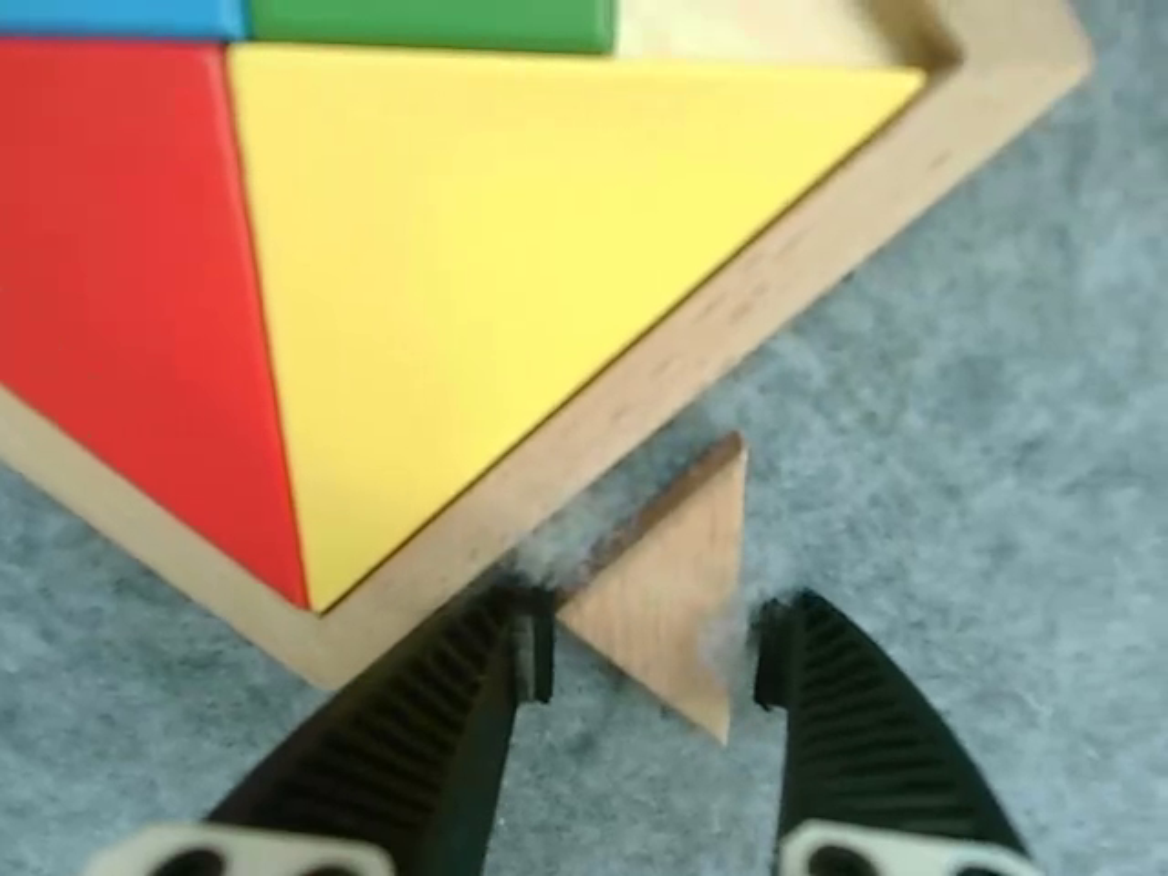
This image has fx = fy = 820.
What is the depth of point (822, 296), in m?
0.101
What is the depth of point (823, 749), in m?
0.089
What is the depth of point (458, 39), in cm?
8.1
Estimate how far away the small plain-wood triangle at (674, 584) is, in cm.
11.3
